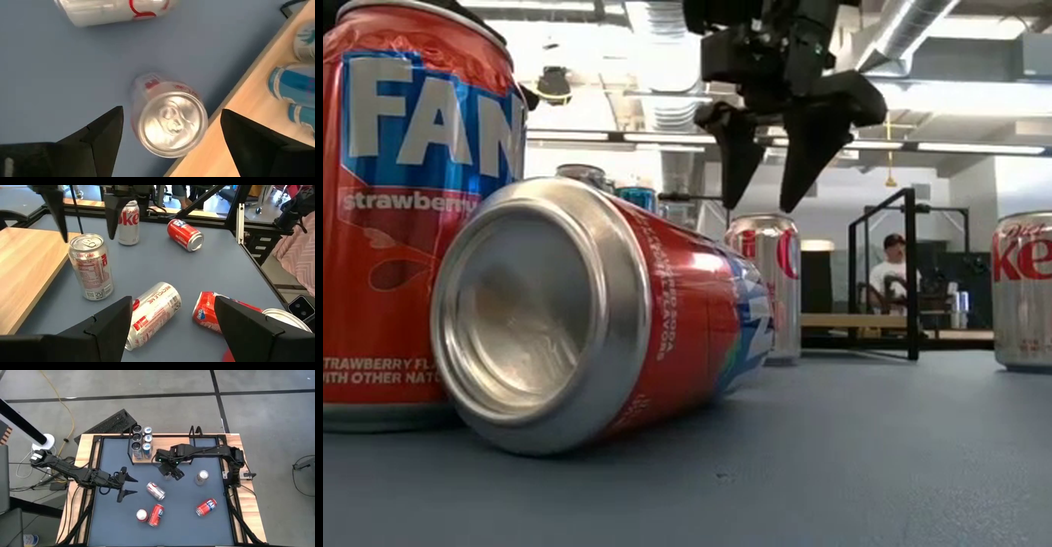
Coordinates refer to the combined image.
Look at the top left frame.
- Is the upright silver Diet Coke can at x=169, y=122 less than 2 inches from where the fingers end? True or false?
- True.
